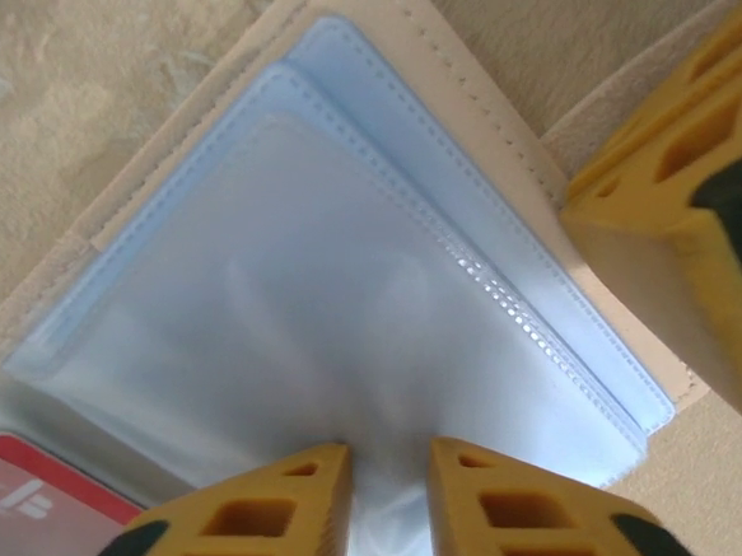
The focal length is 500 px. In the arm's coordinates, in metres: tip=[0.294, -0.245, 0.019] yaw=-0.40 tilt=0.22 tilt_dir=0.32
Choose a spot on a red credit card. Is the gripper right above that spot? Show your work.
Red credit card: at (10, 448)
Spot straight below the gripper: (384, 459)
Offset right in the picture ≈ -0.060 m
Offset up in the picture ≈ 0.013 m
Picture right, in the arm's axes = (cos(yaw), sin(yaw)) = (cos(-0.40), sin(-0.40)) = (0.921, -0.389)
Picture up, in the arm's axes = (-sin(yaw), cos(yaw)) = (0.389, 0.921)
Move = offset right × picture right + offset up × picture up = -0.060 × (0.921, -0.389) + 0.013 × (0.389, 0.921) = (-0.050, 0.035) m
Target = tip + move = (0.294, -0.245) + (-0.050, 0.035) = (0.244, -0.210) m
Length of the move = √((-0.050)² + 0.035²) = 0.061 m
Lined up (within 0.02 m)? 0.061 ≥ 0.02, so no
